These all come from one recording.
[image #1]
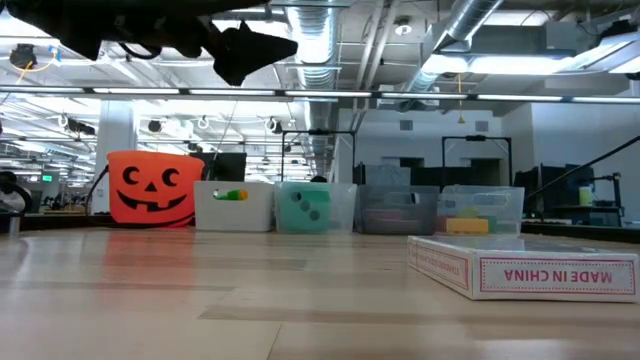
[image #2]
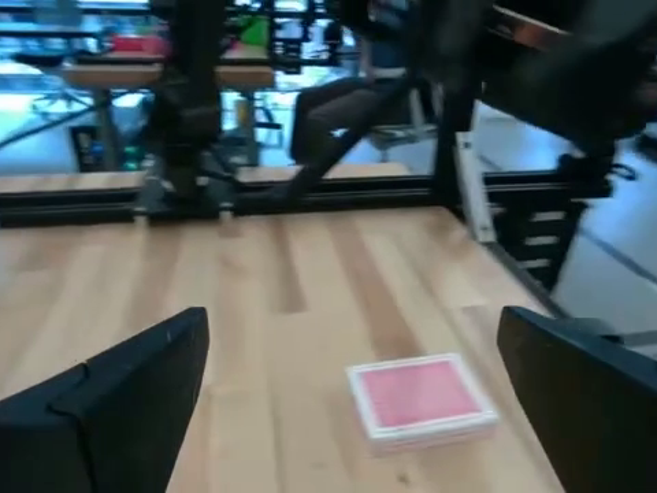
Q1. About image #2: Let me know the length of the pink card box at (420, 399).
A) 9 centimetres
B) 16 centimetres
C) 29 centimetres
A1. A

